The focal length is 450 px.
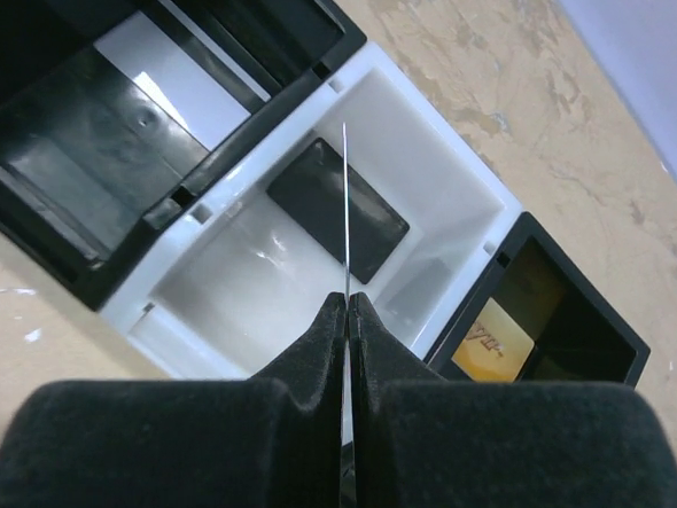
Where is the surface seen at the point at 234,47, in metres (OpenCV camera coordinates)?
(-0.063, -0.126, 0.275)

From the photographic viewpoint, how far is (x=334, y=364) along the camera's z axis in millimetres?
87

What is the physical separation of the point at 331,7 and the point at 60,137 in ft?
0.507

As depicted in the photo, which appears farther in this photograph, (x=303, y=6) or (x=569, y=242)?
(x=569, y=242)

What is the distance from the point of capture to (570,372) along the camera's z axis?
28.4 centimetres

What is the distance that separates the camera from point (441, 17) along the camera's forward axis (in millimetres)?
345

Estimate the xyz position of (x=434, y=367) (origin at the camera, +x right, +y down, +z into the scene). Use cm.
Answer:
(4.4, 5.2, 20.4)

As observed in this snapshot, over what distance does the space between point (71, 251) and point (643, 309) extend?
1.375 ft

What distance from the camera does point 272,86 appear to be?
0.281 metres

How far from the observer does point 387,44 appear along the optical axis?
0.322 meters

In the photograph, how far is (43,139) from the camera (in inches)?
9.17

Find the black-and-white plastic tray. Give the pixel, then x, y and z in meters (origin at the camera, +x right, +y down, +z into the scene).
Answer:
(429,127), at (0.047, -0.065, 0.230)

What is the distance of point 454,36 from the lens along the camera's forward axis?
347 mm

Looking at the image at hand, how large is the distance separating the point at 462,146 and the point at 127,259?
0.169 metres

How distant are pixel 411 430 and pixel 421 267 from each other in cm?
23.8

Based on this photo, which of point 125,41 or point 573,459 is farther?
point 125,41

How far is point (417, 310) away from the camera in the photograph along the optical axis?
0.226m

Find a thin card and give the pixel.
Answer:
(345, 202)

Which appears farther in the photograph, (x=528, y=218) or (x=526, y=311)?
(x=526, y=311)
